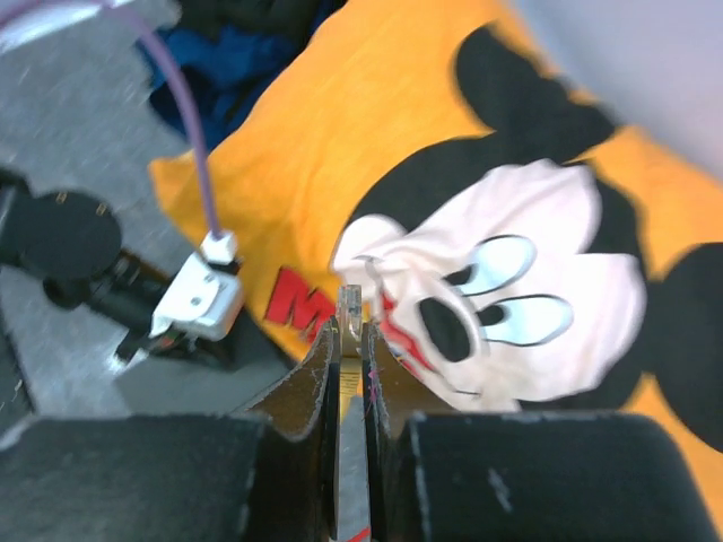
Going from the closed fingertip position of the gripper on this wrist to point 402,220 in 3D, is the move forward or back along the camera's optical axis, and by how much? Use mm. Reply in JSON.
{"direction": "forward", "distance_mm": 214}

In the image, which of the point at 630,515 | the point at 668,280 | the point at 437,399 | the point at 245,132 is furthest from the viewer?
the point at 245,132

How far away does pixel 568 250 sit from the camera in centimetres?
33.3

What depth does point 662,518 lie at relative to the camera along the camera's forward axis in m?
0.030

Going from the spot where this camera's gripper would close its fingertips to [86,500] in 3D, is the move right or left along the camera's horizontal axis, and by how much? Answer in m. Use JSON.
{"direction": "left", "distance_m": 0.017}

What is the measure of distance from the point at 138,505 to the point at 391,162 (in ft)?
1.164

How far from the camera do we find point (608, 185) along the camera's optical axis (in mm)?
333

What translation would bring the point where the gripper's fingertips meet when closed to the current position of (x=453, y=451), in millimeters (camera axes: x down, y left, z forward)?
(-8, -9, -116)

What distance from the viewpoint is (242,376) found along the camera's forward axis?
46.3cm

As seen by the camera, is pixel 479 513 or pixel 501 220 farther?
pixel 501 220

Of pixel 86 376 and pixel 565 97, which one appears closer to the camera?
pixel 565 97

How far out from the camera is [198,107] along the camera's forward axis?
0.510 m

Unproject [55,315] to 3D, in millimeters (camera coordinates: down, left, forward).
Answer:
(50, 348, 501)

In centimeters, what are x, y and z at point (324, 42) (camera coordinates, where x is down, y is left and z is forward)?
(-21.2, 3.2, 40.5)

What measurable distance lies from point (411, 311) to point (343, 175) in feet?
0.421

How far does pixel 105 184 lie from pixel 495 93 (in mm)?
456

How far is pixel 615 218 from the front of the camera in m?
0.329

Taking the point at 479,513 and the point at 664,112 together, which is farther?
the point at 664,112

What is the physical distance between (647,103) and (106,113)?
25.00 inches

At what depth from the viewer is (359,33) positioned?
390 millimetres

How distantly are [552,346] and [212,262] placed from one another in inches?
10.36

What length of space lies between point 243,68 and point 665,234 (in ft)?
1.438

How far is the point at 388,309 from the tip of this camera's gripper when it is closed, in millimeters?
238

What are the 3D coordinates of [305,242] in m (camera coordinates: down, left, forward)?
(-0.027, 0.048, 0.395)

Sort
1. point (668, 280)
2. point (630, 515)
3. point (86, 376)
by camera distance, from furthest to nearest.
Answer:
1. point (86, 376)
2. point (668, 280)
3. point (630, 515)

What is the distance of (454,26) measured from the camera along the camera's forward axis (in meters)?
0.382

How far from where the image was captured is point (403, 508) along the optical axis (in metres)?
0.046
